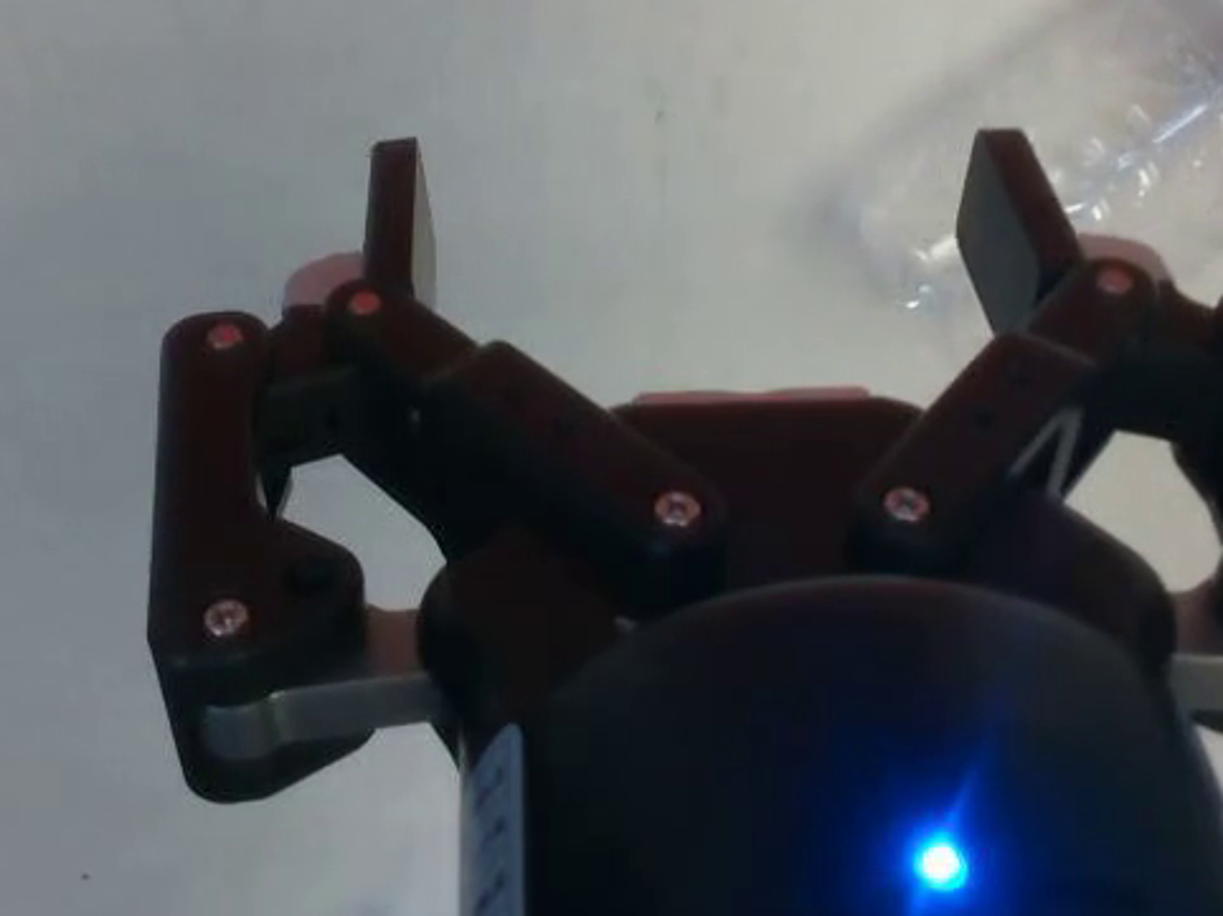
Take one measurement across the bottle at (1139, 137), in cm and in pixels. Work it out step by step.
True span ≈ 7.3 cm
Edge pixels: (1066, 21), (1213, 255)
Apparent span = √((1213 − 1066)² + (255 − 21)²) = 276 px
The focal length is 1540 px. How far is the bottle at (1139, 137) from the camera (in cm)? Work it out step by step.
Depth = focal length × true span / apparent span = 1540 × 7.3 / 276 = 40.7 cm
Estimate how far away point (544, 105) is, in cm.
41.9
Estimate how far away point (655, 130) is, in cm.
42.7
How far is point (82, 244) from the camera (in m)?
0.441
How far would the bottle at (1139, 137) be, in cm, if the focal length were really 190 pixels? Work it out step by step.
Depth = focal length × true span / apparent span = 190 × 7.3 / 276 = 5.0 cm
